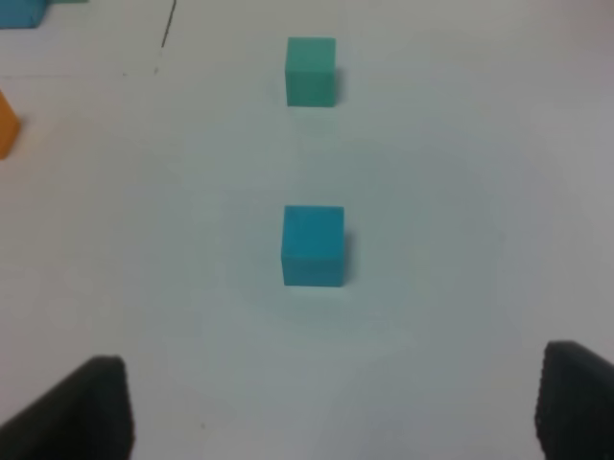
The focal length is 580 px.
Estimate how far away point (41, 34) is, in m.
0.564
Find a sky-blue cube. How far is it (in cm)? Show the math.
Location: (314, 245)
Edge pixels: (313, 206), (313, 286)
Apparent span = 286 - 206 = 80 px
Actual span ~ 5.5 cm
Depth = focal length * actual span / apparent span = 580 * 5.5 / 80 = 39.9 cm
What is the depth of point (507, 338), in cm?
38.1
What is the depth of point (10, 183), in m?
0.457
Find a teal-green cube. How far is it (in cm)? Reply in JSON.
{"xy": [312, 70], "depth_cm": 47.5}
